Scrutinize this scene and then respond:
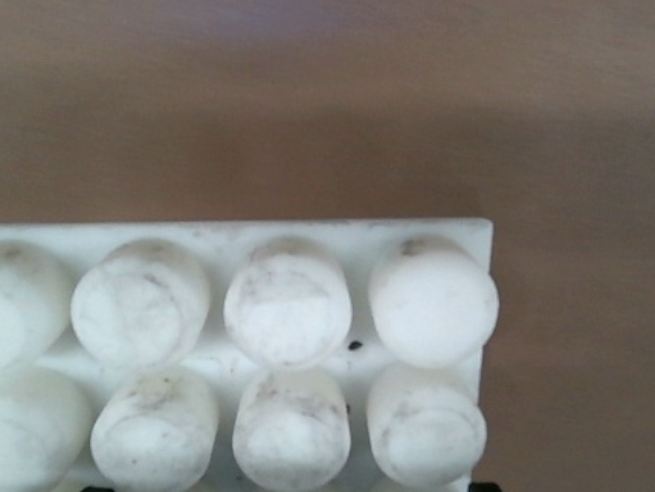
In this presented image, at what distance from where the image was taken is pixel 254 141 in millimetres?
137

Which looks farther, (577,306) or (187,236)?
(577,306)

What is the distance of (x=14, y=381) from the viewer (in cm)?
13.0

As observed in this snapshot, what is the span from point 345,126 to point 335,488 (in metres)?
0.087

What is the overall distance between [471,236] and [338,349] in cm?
3.9

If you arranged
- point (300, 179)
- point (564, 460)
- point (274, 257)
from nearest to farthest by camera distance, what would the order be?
point (274, 257) < point (300, 179) < point (564, 460)

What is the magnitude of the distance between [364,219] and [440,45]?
42 mm

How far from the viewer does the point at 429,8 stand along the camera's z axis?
13.1cm

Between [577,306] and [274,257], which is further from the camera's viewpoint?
[577,306]

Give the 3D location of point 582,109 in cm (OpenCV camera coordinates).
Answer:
(5.9, -3.2, 13.7)

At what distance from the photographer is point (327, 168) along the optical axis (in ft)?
0.455

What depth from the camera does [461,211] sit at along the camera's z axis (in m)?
0.142

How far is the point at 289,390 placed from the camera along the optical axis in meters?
0.126

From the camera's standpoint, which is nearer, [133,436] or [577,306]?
[133,436]

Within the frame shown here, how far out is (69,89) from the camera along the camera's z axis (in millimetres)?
133

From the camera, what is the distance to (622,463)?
0.529 ft

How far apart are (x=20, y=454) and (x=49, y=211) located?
5.5 centimetres

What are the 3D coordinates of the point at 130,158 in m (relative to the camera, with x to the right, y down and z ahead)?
(-0.045, -0.020, 0.137)

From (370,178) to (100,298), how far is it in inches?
2.56

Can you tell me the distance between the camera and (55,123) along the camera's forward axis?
0.135 meters

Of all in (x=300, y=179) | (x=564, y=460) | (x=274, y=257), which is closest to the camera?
(x=274, y=257)

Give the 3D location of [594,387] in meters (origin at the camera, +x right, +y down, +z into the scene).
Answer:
(0.072, 0.038, 0.155)
